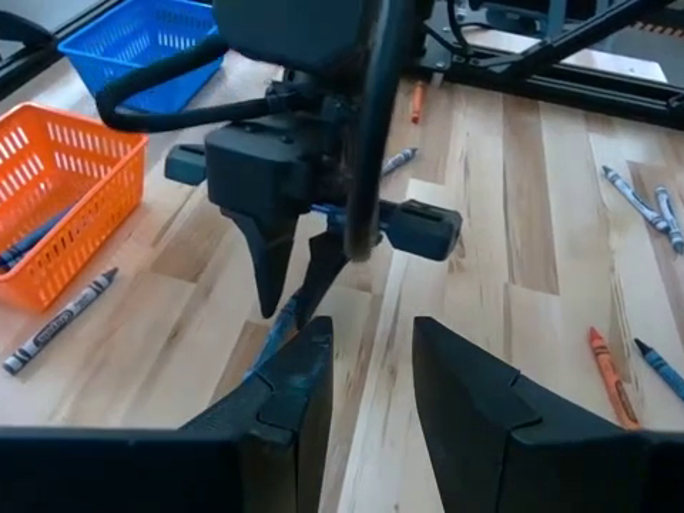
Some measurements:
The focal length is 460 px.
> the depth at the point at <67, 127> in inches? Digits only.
14.1
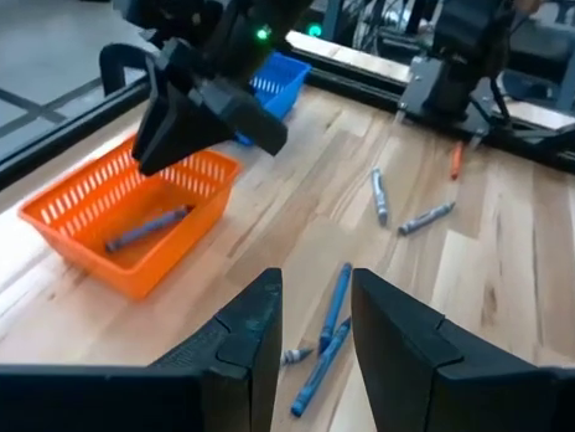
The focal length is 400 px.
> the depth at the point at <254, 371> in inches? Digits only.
2.4
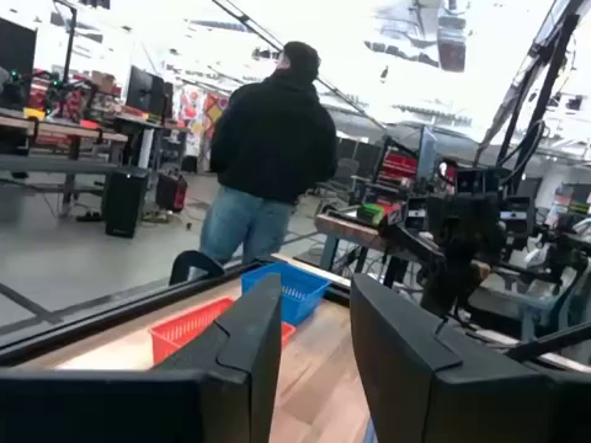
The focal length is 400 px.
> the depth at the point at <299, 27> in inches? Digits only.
191.3
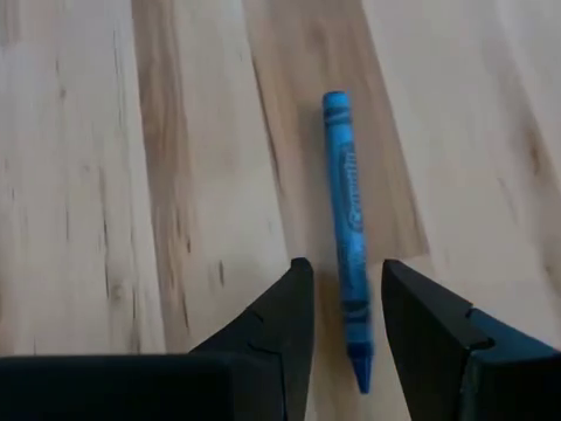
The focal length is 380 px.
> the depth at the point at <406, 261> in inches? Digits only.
4.5
